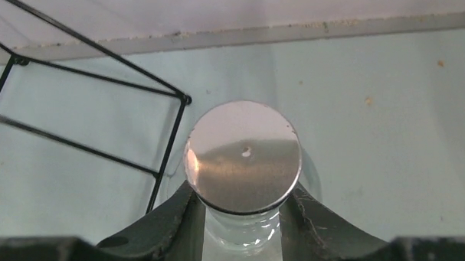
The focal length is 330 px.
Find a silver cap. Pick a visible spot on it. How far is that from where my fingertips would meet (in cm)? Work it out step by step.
Where the fingertips would meet: at (246, 177), depth ≈ 14.9 cm
Silver cap: at (243, 147), depth ≈ 8.9 cm
Forward = object depth - fingertip depth = 8.9 - 14.9 = -6.0 cm
Right of the fingertips ≈ 0.0 cm
Down from the fingertips ≈ -1.5 cm
Distance = √(forward² + right² + down²) = √((-6.0)² + 0.0² + (-1.5)²) = 6.2 cm
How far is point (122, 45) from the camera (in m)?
0.377
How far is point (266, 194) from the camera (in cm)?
8.8
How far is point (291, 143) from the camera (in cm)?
9.2
